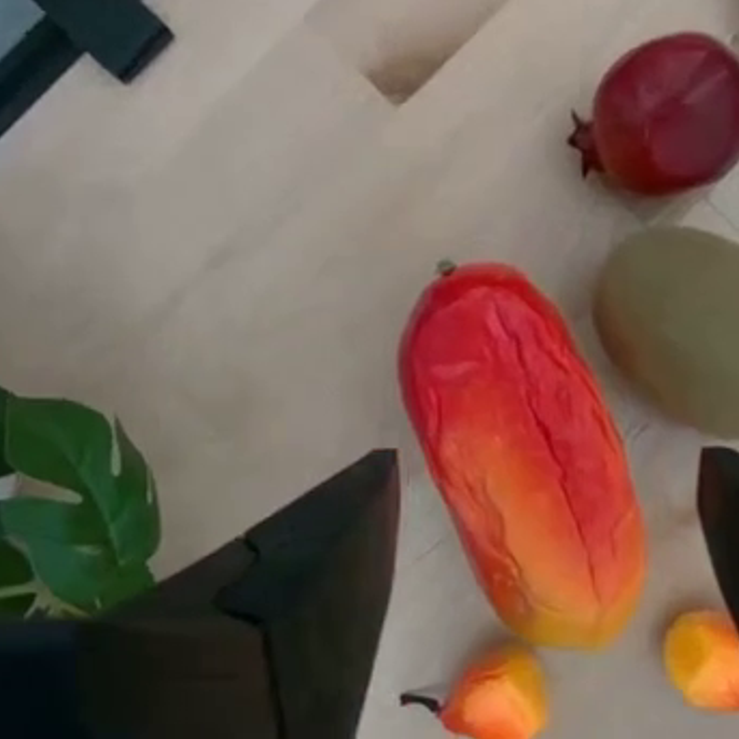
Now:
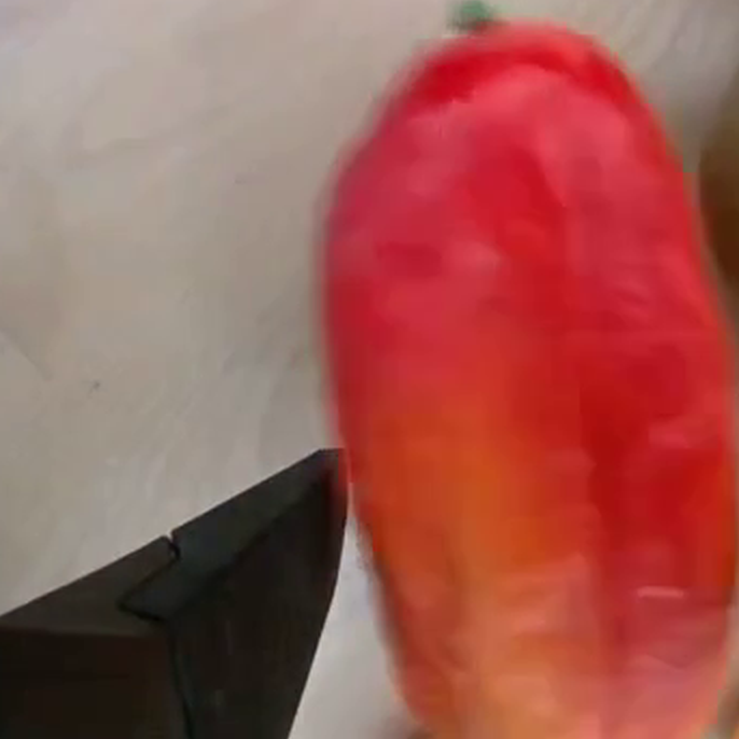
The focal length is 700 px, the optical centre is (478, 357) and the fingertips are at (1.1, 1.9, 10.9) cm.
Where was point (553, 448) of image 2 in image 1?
[533, 443]
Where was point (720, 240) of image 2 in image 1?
[604, 345]
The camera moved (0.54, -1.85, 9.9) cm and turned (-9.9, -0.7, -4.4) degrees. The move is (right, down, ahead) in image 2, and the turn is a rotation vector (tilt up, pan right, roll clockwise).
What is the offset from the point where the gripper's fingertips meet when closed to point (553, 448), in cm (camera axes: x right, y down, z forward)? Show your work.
Match in image 1: (533, 443)
Lens distortion: small
Without the rotation = (533, 443) rotated by (9.9, 0.7, 4.4) degrees = (539, 326)
Parallax in y = 326 - 448 = -122 px
Pixels from centre = 326 - 357 = -31 px
Depth = (focal length × move down - pixels from centre × move ahead) / parallax = (700 × (-1.85) - (-31) × 9.9) / (-122) = (-1295 - (-306.9)) / (-122) = -988.1 / (-122) = 8.1 cm
Right of the camera = (x - centre x) × depth / focal length = (553 - 478) × 8.1 / 700 = 0.9 cm
Down from the camera = (y - centre y) × depth / focal length = (448 - 357) × 8.1 / 700 = 1.1 cm
From the fingertips = (right, down, depth) - fingertips = (0.9, 1.1, 8.1) - (1.1, 1.9, 10.9) = (-0.2, -0.8, -2.8) cm
If I closed now, would that point be between the fingertips? maybe
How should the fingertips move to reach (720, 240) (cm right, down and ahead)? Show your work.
Match in image 1: (604, 345)
Lens distortion: small
Without the rotation = (604, 345) rotated by (9.9, 0.7, 4.4) degrees = (620, 233)
Parallax in x = 620 - 720 = -100 px
Pixels from centre = 620 - 478 = 142 px
Depth = (focal length × move right - pixels from centre × move ahead) / parallax = (700 × 0.54 - 142 × 9.9) / (-100) = (378 - 1405.8) / (-100) = -1027.8 / (-100) = 10.3 cm
Right of the camera = (x - centre x) × depth / focal length = (720 - 478) × 10.3 / 700 = 3.6 cm
Down from the camera = (y - centre y) × depth / focal length = (240 - 357) × 10.3 / 700 = -1.7 cm
From the fingertips = (right, down, depth) - fingertips = (3.6, -1.7, 10.3) - (1.1, 1.9, 10.9) = (2.5, -3.6, -0.6) cm
If I closed now, would that point be between the fingertips? no
